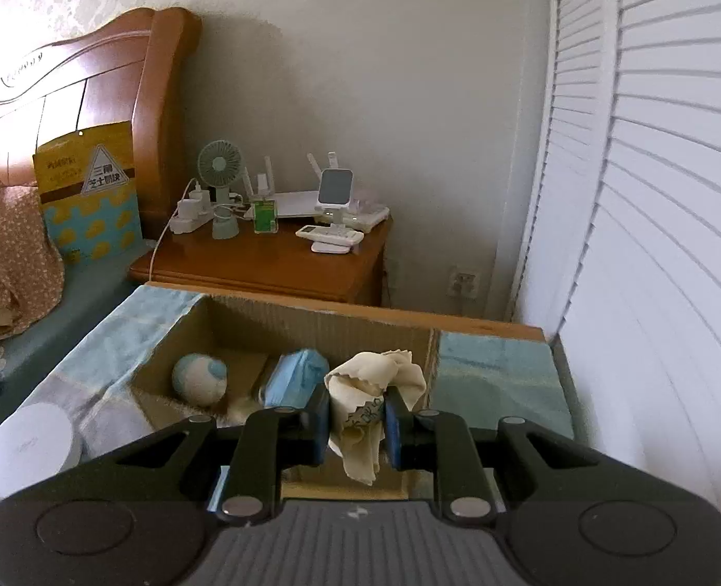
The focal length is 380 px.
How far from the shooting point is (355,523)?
49 mm

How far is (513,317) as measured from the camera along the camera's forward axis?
36.59 inches

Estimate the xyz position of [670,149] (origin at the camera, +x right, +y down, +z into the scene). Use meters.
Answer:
(0.237, -0.112, 0.210)

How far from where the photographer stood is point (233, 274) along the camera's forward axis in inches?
26.62

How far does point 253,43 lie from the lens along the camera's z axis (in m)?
0.809

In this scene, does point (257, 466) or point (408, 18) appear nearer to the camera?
point (257, 466)

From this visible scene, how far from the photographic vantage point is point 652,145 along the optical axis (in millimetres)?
238

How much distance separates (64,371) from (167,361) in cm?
19.5

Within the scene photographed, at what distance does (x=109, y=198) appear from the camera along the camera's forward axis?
751 mm

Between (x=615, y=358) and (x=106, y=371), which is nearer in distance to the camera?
(x=615, y=358)

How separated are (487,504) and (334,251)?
2.308 ft

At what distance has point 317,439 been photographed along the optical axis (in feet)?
0.317

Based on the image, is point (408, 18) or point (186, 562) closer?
point (186, 562)

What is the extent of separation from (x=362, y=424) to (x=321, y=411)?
0.028 m

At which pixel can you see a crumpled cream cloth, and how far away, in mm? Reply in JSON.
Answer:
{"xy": [371, 385], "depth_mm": 139}

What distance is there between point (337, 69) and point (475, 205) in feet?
1.549

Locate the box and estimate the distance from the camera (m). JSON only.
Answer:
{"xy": [319, 328], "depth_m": 0.352}

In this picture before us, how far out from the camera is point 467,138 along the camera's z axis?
32.86 inches

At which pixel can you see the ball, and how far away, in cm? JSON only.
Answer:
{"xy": [200, 377], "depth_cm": 29.7}

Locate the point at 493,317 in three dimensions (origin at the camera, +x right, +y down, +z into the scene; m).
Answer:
(0.365, 0.066, 1.023)

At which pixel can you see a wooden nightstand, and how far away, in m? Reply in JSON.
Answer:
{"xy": [267, 266], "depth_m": 0.700}

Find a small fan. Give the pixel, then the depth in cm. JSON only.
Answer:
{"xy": [220, 167], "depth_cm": 76.1}
